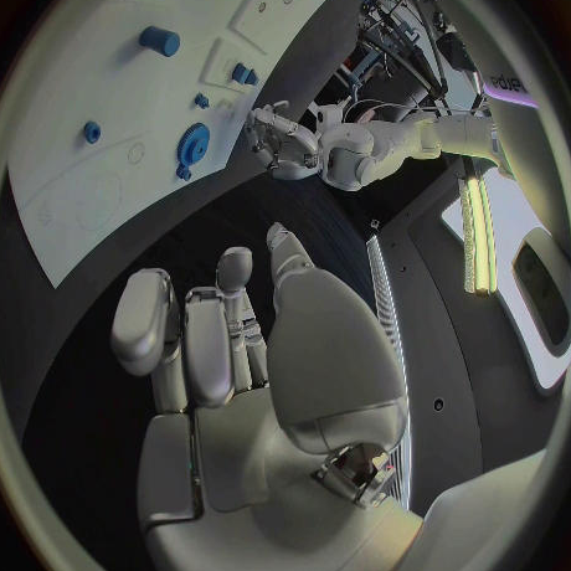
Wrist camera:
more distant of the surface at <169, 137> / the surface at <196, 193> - The surface at <196, 193>.
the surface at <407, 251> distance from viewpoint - 2447 millimeters.
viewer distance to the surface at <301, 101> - 471 millimeters.
